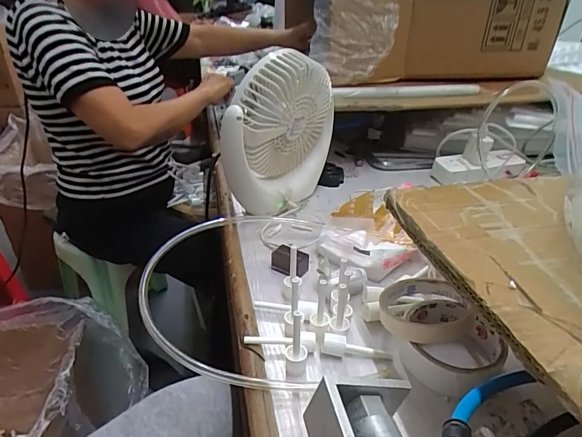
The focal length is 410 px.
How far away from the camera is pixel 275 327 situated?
408mm

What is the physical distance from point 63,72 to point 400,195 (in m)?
0.623

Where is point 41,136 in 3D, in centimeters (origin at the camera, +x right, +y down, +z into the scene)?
(-92.3, -30.4, 150.7)

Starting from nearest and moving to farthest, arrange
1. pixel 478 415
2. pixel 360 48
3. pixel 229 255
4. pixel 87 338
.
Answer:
1. pixel 478 415
2. pixel 229 255
3. pixel 360 48
4. pixel 87 338

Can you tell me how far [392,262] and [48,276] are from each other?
4.386 feet

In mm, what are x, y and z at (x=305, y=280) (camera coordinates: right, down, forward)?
(16, 71, 463)

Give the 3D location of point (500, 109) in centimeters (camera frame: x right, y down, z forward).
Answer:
(38.5, -20.0, 74.7)

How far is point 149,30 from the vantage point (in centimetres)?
93.3

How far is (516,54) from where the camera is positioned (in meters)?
0.791

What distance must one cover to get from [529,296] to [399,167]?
20.93 inches

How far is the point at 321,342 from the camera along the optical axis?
37.8 centimetres

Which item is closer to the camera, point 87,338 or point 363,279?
point 363,279

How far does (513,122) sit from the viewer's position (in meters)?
0.741

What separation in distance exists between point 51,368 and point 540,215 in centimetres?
82.1

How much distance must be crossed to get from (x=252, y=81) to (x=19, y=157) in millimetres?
1272

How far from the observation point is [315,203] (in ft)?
2.078

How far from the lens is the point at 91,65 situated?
0.685 metres

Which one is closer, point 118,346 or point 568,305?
point 568,305

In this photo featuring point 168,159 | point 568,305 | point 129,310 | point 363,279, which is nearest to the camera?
point 568,305

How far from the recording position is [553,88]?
26.70 inches

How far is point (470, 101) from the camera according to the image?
0.733 m

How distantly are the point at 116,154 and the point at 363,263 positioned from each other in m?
0.621

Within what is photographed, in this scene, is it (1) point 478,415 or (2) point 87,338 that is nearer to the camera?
(1) point 478,415
